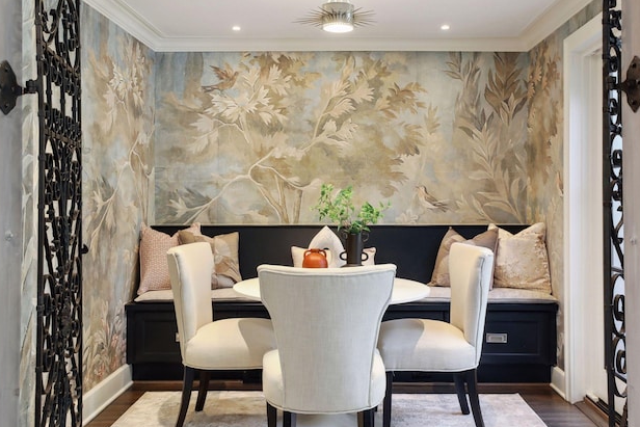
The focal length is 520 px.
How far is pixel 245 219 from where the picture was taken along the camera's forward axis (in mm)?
4409

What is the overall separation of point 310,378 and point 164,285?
6.70 feet

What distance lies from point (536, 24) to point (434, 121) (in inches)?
40.8

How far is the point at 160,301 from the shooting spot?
3.70 m

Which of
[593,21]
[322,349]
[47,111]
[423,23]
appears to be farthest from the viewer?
[423,23]

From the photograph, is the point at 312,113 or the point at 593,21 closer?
the point at 593,21

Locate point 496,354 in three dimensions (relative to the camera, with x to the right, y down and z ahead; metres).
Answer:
(1.24, 0.99, 3.66)

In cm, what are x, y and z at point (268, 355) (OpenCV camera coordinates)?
(-25, 68, 248)

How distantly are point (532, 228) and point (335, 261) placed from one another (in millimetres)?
1511

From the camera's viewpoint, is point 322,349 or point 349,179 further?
point 349,179

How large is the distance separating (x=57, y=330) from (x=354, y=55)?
3.57 metres

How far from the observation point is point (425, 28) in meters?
4.04

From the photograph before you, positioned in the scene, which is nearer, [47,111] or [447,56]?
[47,111]

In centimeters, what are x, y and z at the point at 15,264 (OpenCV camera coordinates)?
(-51, 9, 88)

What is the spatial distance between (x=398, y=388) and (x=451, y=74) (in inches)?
101

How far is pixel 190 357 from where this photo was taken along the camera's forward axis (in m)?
2.77

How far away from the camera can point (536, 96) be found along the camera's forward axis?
4109 mm

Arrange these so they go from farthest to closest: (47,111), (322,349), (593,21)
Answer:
1. (593,21)
2. (322,349)
3. (47,111)

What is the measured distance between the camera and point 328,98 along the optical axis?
4.39 m

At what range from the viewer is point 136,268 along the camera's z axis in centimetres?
392

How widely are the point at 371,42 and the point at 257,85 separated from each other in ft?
3.34

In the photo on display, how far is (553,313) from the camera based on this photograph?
3.61 m

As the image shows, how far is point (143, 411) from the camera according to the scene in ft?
10.5
